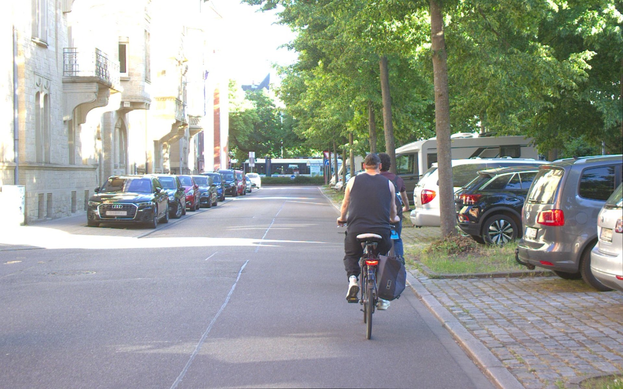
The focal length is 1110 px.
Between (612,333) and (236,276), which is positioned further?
(236,276)

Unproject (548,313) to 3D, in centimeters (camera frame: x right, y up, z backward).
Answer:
(255, -130, -1186)

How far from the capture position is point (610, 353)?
9198mm

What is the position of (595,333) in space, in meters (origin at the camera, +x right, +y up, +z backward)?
(2.66, -1.31, -10.32)

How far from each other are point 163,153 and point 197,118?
6850 mm

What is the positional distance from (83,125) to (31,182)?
25.8 feet

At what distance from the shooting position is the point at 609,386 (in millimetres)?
7537

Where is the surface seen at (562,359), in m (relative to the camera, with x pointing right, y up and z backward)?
(2.06, -1.37, -9.06)

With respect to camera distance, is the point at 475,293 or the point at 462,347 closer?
the point at 462,347

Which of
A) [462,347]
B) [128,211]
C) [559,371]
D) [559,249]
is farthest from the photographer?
[128,211]

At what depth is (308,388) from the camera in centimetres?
789

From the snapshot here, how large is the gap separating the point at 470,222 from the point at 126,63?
89.2ft

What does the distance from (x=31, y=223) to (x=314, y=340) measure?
20.8 m

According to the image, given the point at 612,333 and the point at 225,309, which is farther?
the point at 225,309

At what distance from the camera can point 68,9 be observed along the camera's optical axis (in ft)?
116

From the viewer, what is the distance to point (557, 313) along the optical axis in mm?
11710

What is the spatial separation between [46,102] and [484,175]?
15423 mm

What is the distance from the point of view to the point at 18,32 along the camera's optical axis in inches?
1205

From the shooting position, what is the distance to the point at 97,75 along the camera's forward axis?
3603cm

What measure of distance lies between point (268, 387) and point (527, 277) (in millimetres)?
8055

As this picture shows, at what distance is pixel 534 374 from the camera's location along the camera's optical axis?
8.49 metres

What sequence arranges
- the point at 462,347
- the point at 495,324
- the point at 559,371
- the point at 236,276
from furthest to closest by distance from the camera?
1. the point at 236,276
2. the point at 495,324
3. the point at 462,347
4. the point at 559,371

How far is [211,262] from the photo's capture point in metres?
18.0
